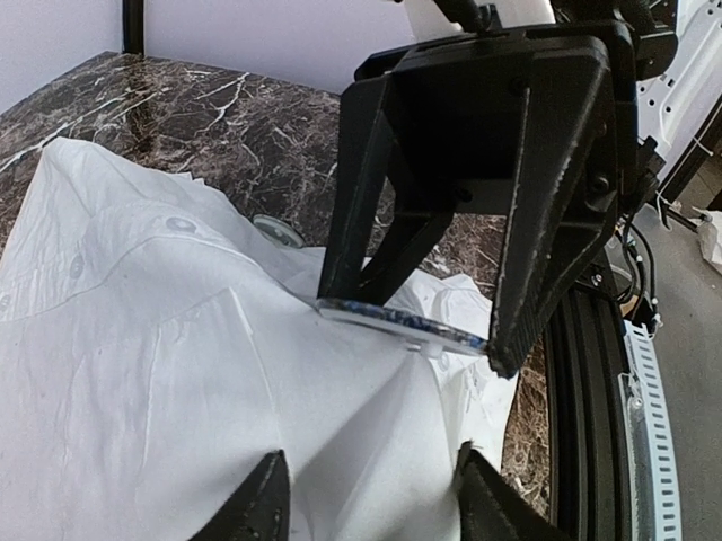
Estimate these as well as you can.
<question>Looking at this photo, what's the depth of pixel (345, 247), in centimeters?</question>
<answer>10.4 cm</answer>
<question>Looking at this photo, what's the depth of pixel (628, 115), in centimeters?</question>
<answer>9.3 cm</answer>
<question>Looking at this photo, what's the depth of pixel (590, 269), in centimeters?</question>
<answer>36.5 cm</answer>
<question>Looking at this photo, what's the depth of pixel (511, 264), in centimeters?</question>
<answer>7.6 cm</answer>
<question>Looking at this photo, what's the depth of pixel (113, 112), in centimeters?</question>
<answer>38.6 cm</answer>
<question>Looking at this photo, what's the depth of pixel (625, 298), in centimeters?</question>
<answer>36.3 cm</answer>
